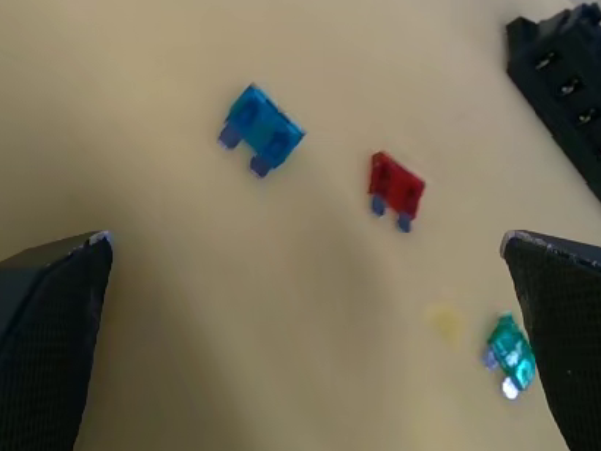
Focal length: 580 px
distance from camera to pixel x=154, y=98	12.6 cm
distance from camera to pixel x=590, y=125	23.8 cm
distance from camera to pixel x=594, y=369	7.8 cm
